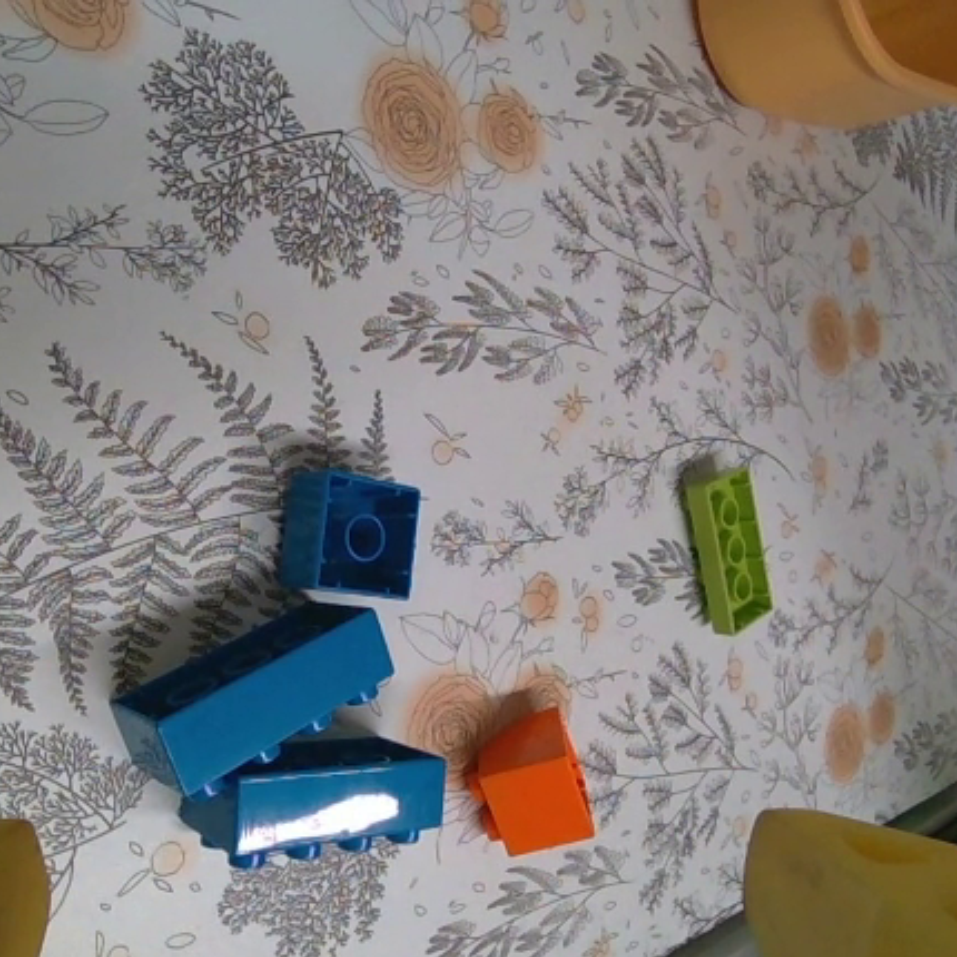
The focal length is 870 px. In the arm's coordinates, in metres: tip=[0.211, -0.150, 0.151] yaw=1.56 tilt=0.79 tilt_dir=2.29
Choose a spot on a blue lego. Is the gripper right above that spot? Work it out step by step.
Blue lego: at (350, 528)
Where the gripper would land: (41, 704)
Offset right in the image: about 0.075 m
Offset up in the image: about 0.042 m
Image right, in the arm's axes = (cos(yaw), sin(yaw)) = (cos(1.56), sin(1.56)) = (0.011, 1.000)
Image up, in the arm's axes = (-sin(yaw), cos(yaw)) = (-1.000, 0.011)
Move = offset right * image right + offset up * image up = 0.075 * (0.011, 1.000) + 0.042 * (-1.000, 0.011) = (-0.041, 0.075) m
Target = tip + move = (0.211, -0.150) + (-0.041, 0.075) = (0.170, -0.075) m
Distance to move = sqrt((-0.041)^2 + 0.075^2) = 0.085 m
Lined up (within 0.02 m)? 0.085 >= 0.02, so no
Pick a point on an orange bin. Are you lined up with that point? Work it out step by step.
Orange bin: at (849, 65)
Where the gripper would land: (41, 704)
Offset right in the image: about 0.277 m
Offset up in the image: about 0.220 m
Image right, in the arm's axes = (cos(yaw), sin(yaw)) = (cos(1.56), sin(1.56)) = (0.011, 1.000)
Image up, in the arm's axes = (-sin(yaw), cos(yaw)) = (-1.000, 0.011)
Move = offset right * image right + offset up * image up = 0.277 * (0.011, 1.000) + 0.220 * (-1.000, 0.011) = (-0.217, 0.279) m
Target = tip + move = (0.211, -0.150) + (-0.217, 0.279) = (-0.006, 0.129) m
Distance to move = sqrt((-0.217)^2 + 0.279^2) = 0.353 m
Lined up (within 0.02 m)? 0.353 >= 0.02, so no
